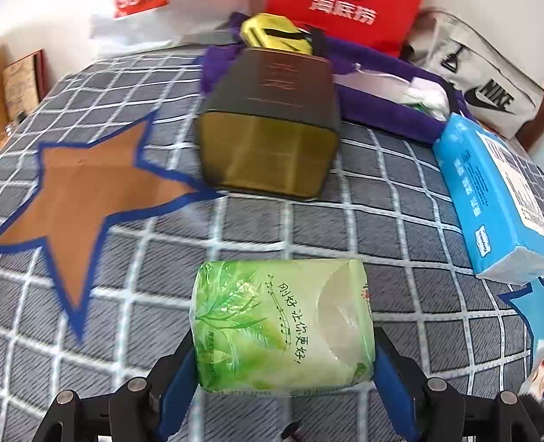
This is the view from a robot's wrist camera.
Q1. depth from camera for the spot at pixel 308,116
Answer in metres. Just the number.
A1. 0.136

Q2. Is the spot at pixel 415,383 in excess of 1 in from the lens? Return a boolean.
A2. True

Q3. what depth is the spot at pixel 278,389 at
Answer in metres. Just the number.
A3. 0.088

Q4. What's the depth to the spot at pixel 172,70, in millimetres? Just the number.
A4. 281

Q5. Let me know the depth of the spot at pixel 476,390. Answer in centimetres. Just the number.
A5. 11.5

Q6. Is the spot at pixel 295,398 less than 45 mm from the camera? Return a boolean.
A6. False

